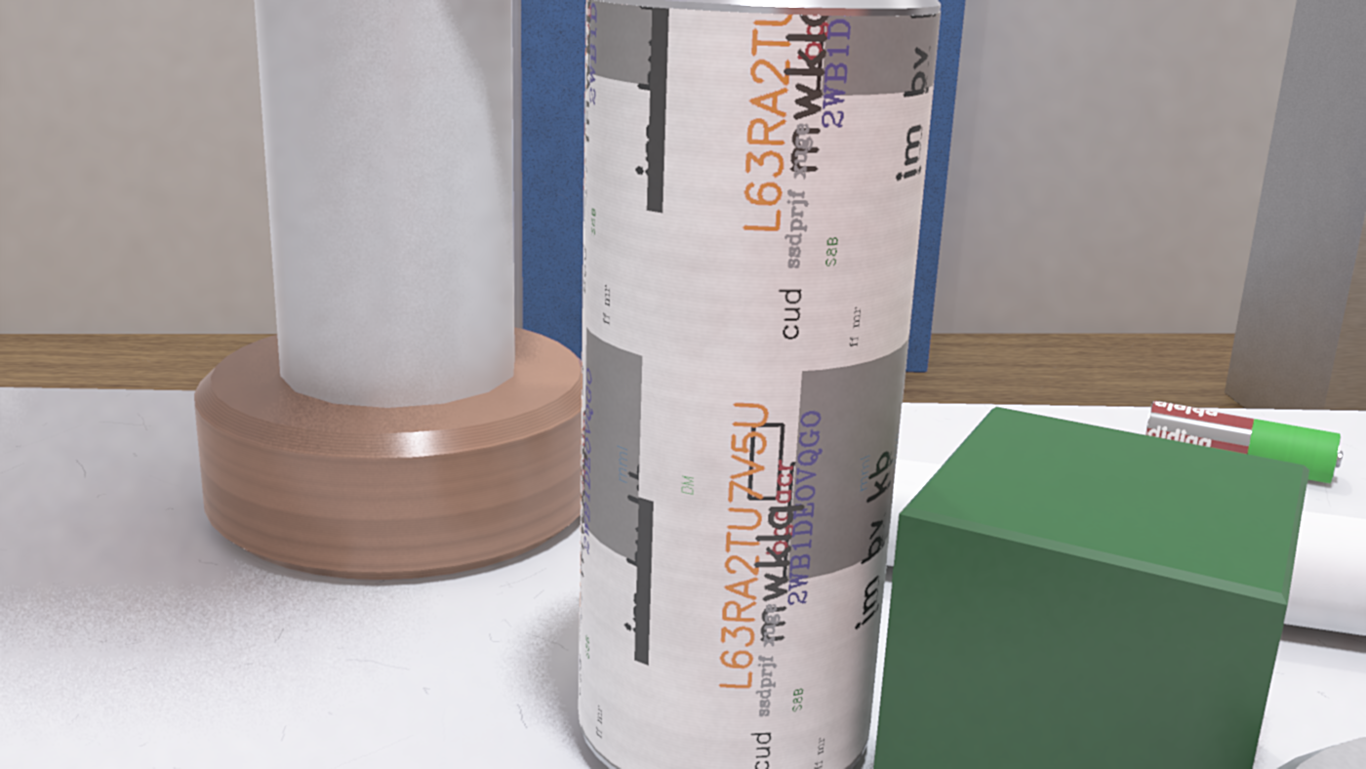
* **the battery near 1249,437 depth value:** 36 cm
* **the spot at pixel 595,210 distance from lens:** 20 cm
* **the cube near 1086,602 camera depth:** 19 cm
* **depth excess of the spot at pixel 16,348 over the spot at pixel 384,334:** 208 cm
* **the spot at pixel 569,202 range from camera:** 229 cm
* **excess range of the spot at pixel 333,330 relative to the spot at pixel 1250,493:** 8 cm
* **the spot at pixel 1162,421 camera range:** 37 cm
